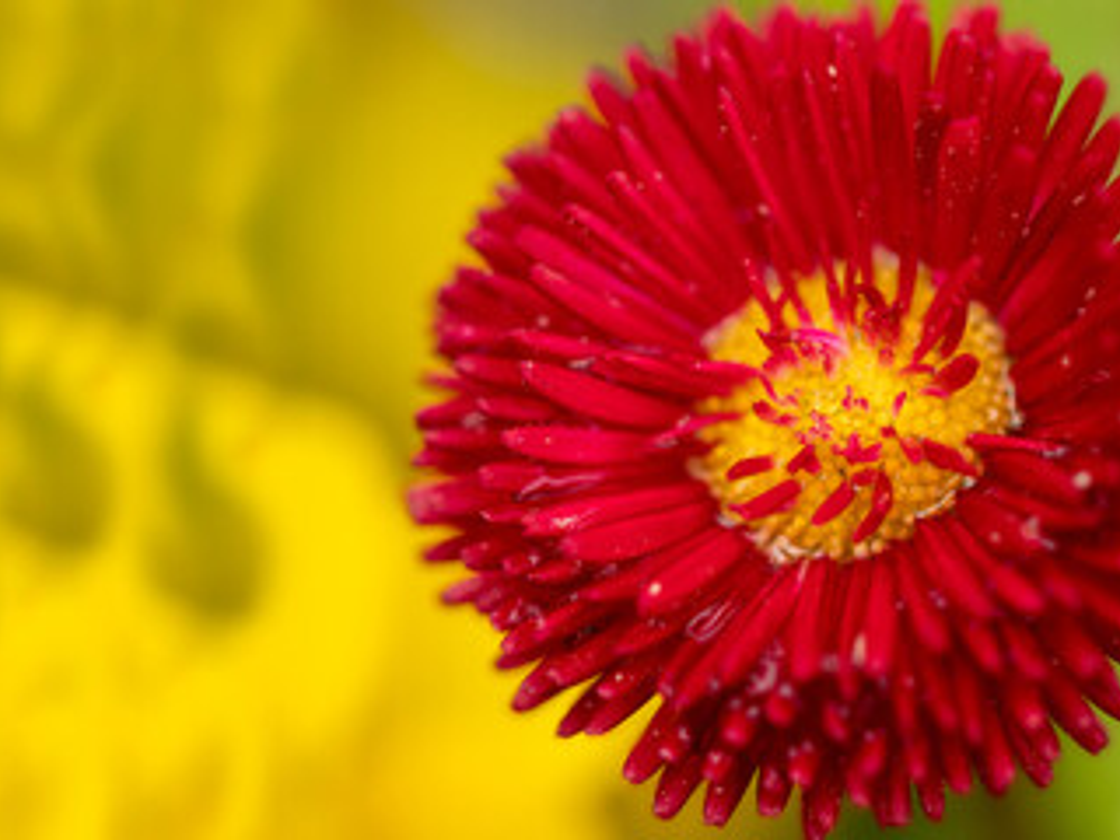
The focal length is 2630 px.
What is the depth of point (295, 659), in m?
0.142
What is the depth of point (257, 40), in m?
0.141
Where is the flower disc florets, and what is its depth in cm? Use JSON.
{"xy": [852, 414], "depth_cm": 9.7}
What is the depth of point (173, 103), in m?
0.138
